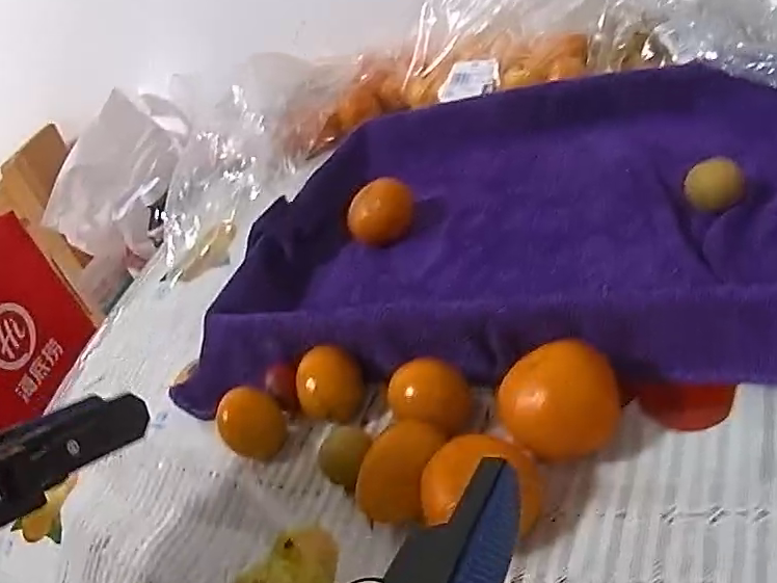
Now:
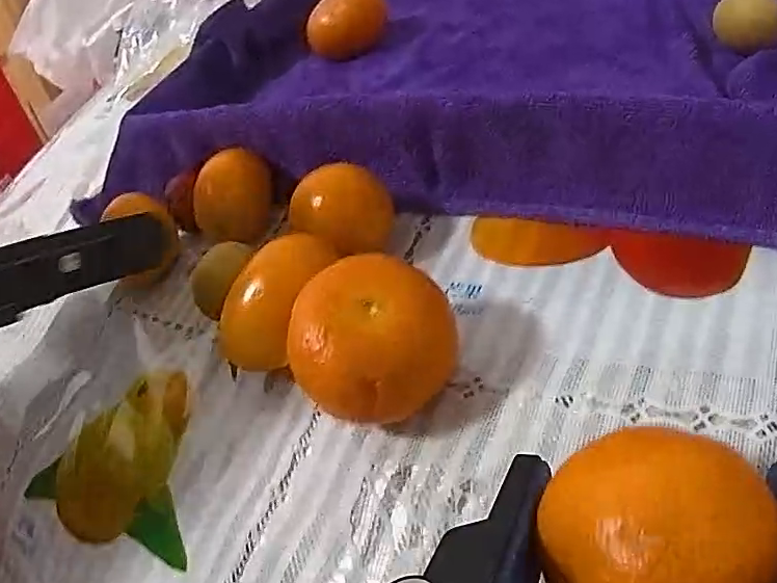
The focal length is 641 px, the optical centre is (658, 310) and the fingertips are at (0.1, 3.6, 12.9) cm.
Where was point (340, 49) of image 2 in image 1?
[380, 238]
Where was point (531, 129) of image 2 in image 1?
[563, 318]
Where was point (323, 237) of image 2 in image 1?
[428, 422]
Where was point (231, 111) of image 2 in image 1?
[313, 316]
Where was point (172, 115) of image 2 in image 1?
[258, 317]
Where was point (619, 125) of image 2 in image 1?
[626, 312]
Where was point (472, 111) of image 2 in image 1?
[518, 313]
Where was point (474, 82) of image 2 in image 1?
[503, 265]
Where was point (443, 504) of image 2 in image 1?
out of view
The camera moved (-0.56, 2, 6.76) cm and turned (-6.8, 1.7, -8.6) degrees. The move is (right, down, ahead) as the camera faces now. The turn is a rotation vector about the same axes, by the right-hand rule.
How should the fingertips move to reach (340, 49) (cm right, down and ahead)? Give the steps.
Same point in image 1: (380, 238)
Lens distortion: too large to triangulate
Depth ≈ 26.0 cm
Right of the camera ≈ -15.2 cm
Down from the camera ≈ -12.5 cm
From the fingertips = (right, down, depth) − fingertips = (-15.2, -12.5, 26.0) − (0.1, 3.6, 12.9) = (-15.3, -16.1, 13.1) cm
Would the fingertips close on that exact spot? no
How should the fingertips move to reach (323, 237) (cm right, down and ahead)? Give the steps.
Same point in image 1: (428, 422)
Lens distortion: too large to triangulate
Depth ≈ 16.0 cm
Right of the camera ≈ -9.3 cm
Down from the camera ≈ -2.0 cm
From the fingertips = (right, down, depth) − fingertips = (-9.3, -2.0, 16.0) − (0.1, 3.6, 12.9) = (-9.4, -5.6, 3.1) cm
Would the fingertips close on that exact spot? no
